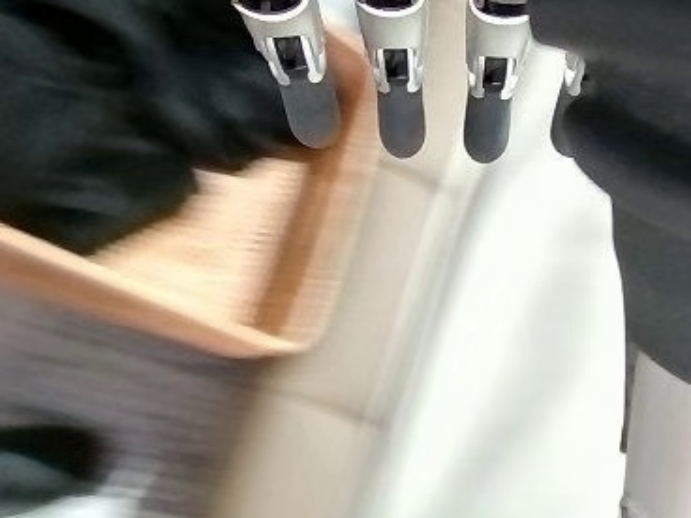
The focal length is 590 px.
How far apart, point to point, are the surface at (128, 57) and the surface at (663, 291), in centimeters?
roughly 43.9 cm

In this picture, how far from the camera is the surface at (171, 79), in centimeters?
roughly 45.4 cm

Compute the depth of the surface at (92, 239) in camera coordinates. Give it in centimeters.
roughly 45.7 cm

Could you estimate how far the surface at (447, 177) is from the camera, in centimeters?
roughly 50.2 cm

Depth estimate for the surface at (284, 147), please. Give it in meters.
roughly 0.552 m

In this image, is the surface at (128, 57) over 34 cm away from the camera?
yes

